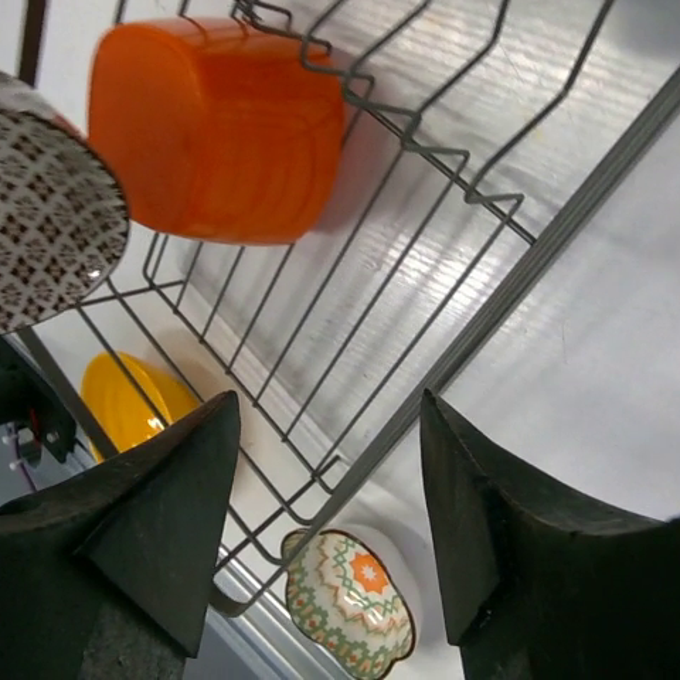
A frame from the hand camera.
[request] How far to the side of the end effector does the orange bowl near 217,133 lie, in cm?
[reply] 4.9 centimeters left.
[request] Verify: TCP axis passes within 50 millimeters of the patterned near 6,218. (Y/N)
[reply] N.
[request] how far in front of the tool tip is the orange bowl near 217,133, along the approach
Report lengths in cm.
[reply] 12.8 centimeters.
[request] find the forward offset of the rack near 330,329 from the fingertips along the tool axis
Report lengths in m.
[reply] 0.138 meters.
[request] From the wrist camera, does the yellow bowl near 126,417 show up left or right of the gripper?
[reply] Left.
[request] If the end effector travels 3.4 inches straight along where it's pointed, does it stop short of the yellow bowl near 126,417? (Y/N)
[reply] Y.
